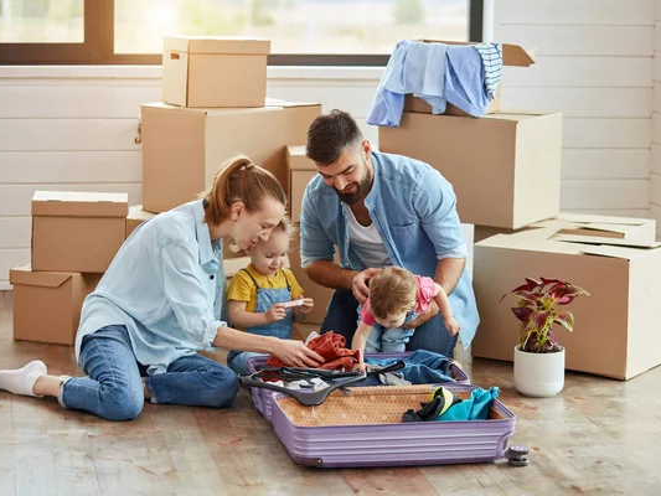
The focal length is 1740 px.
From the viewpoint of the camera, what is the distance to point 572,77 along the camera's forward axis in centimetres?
750

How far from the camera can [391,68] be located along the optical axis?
20.0 ft

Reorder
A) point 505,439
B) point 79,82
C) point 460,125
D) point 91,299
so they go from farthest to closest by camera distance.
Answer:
1. point 79,82
2. point 460,125
3. point 91,299
4. point 505,439

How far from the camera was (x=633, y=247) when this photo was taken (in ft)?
18.2

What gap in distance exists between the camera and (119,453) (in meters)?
4.33

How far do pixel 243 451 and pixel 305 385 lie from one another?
1.01 feet

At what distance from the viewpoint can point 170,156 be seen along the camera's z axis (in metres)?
6.12

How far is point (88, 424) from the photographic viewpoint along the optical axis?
4.65 metres

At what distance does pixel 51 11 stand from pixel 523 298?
2.85m

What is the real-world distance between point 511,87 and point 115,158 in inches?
67.3

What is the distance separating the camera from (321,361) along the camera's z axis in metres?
4.80

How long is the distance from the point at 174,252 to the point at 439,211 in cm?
86

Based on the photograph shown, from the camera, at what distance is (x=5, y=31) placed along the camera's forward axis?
7117 mm

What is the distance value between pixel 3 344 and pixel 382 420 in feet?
6.25

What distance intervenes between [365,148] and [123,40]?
2.49 m

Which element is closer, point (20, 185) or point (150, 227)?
point (150, 227)

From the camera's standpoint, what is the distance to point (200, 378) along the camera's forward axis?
488 centimetres

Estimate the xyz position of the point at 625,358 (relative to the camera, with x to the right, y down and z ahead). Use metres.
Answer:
(0.90, 0.34, 5.31)

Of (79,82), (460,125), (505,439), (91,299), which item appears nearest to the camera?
(505,439)

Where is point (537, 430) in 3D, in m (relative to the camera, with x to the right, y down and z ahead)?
(0.55, 0.49, 4.65)

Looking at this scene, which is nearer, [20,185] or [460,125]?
[460,125]

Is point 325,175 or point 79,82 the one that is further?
point 79,82

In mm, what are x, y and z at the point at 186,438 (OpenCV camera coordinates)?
(-374, 495, 4521)
